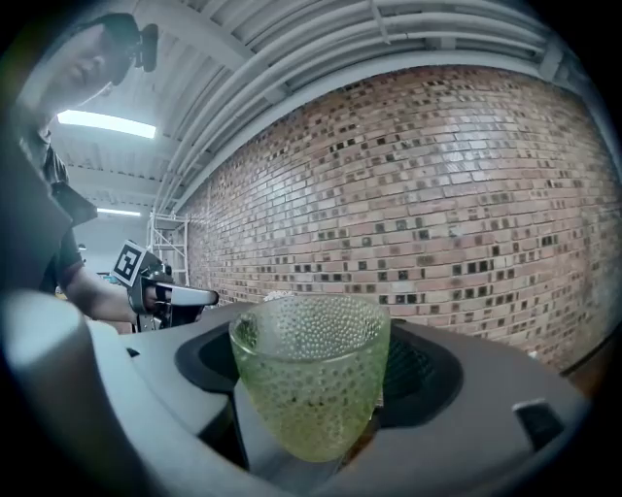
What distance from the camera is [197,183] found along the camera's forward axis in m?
1.96

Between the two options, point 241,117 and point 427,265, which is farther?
point 241,117

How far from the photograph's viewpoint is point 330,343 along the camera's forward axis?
103 mm

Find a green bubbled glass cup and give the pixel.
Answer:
(312,374)

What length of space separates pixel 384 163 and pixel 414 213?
0.30 m

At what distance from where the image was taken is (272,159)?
1072 millimetres

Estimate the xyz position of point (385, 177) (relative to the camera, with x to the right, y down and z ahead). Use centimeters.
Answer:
(38.2, -35.4, 66.7)

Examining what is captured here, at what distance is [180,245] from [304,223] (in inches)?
96.48

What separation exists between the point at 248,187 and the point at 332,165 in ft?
2.65

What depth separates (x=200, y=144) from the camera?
1.29 meters

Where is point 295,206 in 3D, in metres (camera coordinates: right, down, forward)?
(-0.101, -0.260, 0.942)

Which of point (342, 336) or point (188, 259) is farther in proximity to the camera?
point (188, 259)

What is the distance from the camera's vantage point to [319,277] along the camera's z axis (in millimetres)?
846

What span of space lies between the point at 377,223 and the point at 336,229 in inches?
8.67

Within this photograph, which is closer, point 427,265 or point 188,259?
point 427,265

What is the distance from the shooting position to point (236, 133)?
1.48 m

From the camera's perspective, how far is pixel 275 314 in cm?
10.1

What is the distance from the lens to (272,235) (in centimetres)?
103.9
